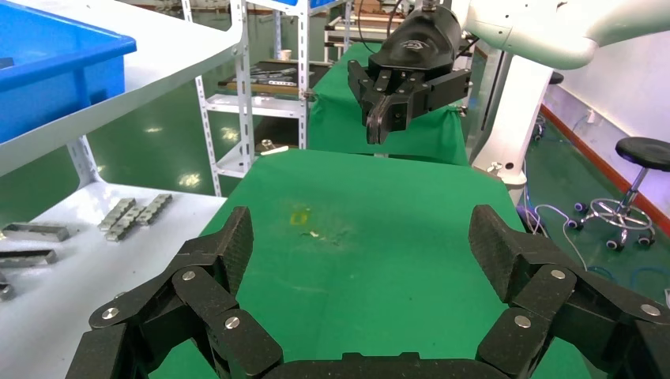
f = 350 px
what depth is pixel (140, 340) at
approximately 9.5 cm
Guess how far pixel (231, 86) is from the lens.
approximately 143.8 cm
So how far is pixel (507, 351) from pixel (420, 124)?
approximately 126.9 cm
